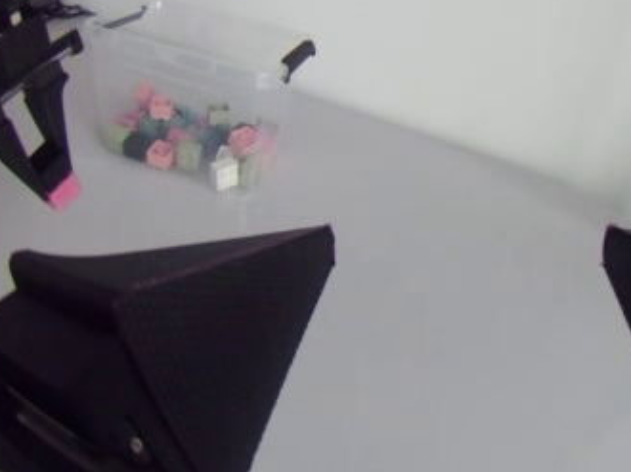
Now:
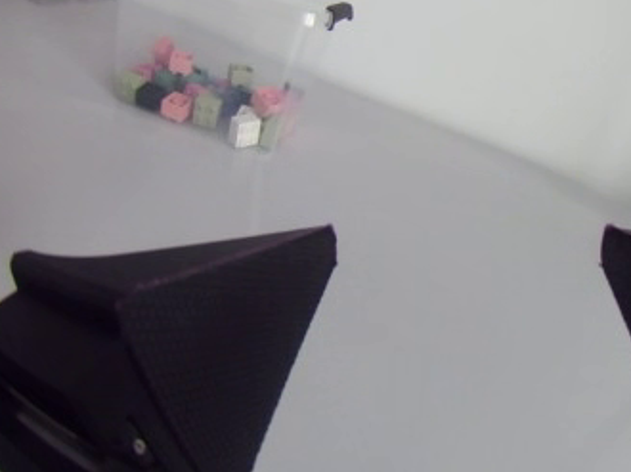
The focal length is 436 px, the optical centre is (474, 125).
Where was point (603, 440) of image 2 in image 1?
[542, 461]
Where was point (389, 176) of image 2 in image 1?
[363, 201]
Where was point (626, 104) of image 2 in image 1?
[606, 103]
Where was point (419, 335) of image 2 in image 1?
[381, 367]
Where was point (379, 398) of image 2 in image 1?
[343, 427]
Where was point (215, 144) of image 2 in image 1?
[198, 187]
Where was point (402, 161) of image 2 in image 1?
[378, 181]
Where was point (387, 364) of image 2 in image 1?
[351, 395]
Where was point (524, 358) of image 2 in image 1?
[477, 384]
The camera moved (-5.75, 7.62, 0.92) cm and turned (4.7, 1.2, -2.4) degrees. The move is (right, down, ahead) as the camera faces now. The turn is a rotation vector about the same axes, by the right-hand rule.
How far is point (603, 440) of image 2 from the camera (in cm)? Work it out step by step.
Match in image 1: (542, 461)
Lens distortion: too large to triangulate
Estimated depth: about 25.6 cm
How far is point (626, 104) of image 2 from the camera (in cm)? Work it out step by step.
Match in image 1: (606, 103)
Lens distortion: too large to triangulate
Estimated depth: about 79.8 cm
